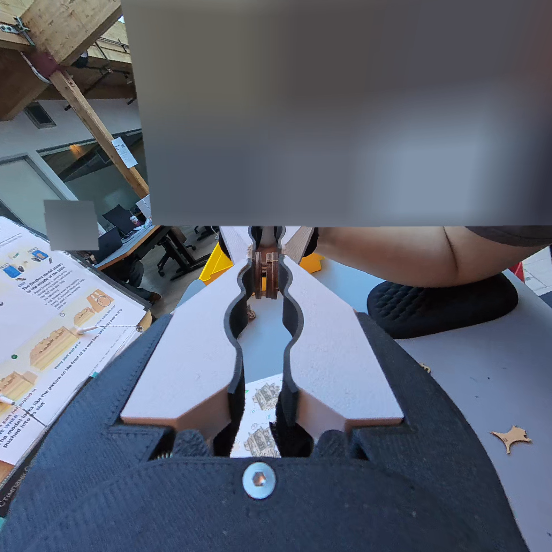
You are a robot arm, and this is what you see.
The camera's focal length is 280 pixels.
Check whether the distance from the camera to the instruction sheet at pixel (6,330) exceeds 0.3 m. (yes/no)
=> yes
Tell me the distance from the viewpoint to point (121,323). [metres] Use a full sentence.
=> Point (121,323) lies at roughly 0.492 m from the camera.
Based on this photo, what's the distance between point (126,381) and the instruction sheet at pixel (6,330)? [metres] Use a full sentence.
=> The estimated distance from the instruction sheet at pixel (6,330) to point (126,381) is 0.451 m.
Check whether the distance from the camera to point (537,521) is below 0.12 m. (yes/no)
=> no
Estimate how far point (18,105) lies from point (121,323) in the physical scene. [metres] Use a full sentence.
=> Point (121,323) and point (18,105) are 5.629 m apart.
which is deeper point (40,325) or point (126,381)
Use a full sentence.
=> Between point (40,325) and point (126,381), the greater distance from the camera belongs to point (40,325).
